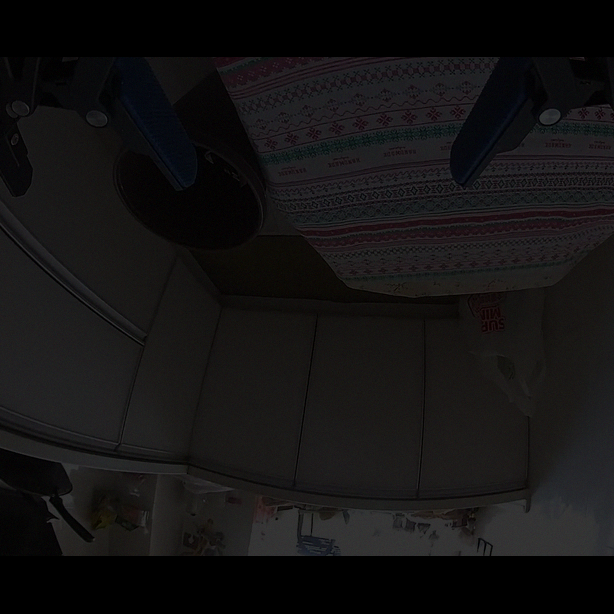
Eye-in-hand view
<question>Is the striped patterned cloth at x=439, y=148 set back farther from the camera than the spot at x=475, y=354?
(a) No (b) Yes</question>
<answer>(a) No</answer>
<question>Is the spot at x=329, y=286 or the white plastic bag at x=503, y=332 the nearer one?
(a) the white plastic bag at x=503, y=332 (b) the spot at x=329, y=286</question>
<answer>(a) the white plastic bag at x=503, y=332</answer>
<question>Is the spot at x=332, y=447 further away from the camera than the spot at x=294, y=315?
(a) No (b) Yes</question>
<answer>(a) No</answer>
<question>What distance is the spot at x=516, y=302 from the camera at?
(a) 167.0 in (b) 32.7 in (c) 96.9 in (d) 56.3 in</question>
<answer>(b) 32.7 in</answer>
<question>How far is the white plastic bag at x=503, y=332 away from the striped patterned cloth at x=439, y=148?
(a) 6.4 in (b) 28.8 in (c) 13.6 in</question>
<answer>(b) 28.8 in</answer>
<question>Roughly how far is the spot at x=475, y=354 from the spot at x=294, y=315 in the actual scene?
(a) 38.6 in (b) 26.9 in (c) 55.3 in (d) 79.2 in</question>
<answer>(b) 26.9 in</answer>
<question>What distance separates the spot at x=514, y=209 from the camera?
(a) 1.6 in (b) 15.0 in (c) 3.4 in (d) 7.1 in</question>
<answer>(b) 15.0 in</answer>
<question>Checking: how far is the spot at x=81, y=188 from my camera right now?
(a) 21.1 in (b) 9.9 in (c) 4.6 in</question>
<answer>(a) 21.1 in</answer>
